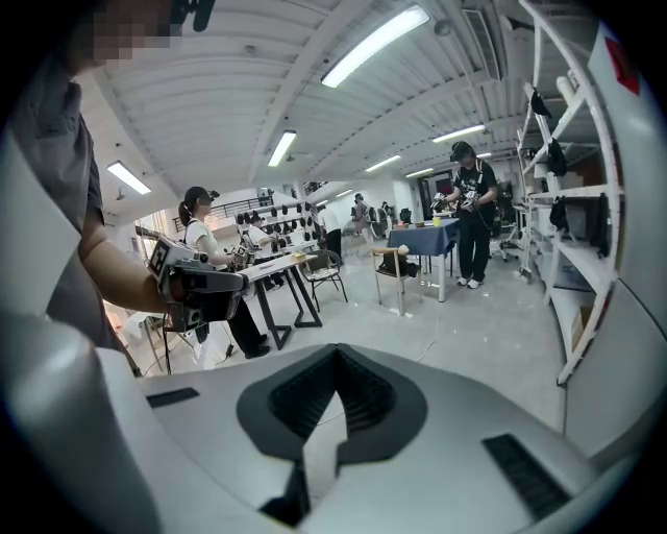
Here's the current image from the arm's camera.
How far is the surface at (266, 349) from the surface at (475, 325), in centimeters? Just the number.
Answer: 194
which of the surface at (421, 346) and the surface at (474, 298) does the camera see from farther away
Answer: surface at (474, 298)
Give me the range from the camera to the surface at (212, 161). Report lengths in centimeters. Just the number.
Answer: 237
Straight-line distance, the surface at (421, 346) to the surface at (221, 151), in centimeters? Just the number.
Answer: 419
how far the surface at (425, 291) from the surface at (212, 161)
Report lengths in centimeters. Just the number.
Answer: 445
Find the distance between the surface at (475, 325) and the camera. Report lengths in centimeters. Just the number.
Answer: 104
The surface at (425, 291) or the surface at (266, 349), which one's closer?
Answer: surface at (266, 349)
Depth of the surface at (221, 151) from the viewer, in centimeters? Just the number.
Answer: 222
